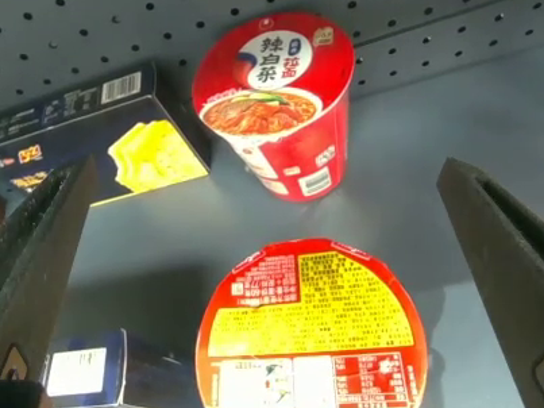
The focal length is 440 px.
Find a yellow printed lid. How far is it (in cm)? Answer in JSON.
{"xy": [311, 326], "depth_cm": 18.6}
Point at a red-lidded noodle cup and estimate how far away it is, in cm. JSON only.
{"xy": [276, 102], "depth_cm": 25.5}
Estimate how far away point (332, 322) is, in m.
0.184
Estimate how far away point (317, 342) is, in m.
0.182
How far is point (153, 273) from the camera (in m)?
0.352
